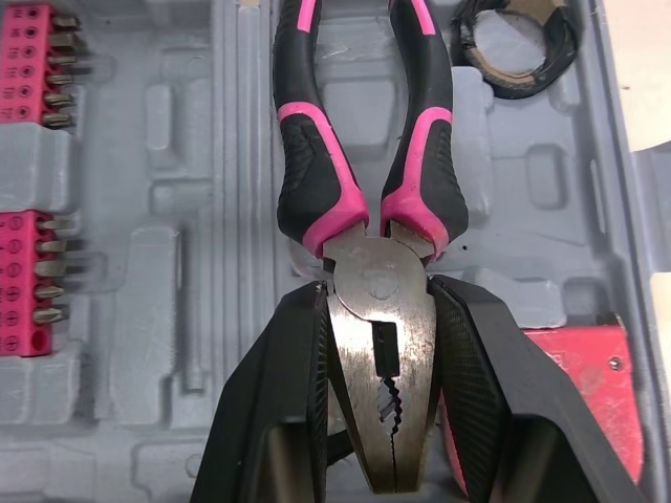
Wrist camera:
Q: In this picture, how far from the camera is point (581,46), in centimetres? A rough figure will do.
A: 15 centimetres
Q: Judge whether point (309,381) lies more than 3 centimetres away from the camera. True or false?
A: true
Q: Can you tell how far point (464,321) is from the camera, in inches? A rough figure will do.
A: 3 inches
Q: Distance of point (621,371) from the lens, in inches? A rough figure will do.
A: 5 inches
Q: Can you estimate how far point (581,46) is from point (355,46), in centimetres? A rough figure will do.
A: 8 centimetres
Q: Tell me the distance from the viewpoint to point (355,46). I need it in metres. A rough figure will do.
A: 0.16 metres
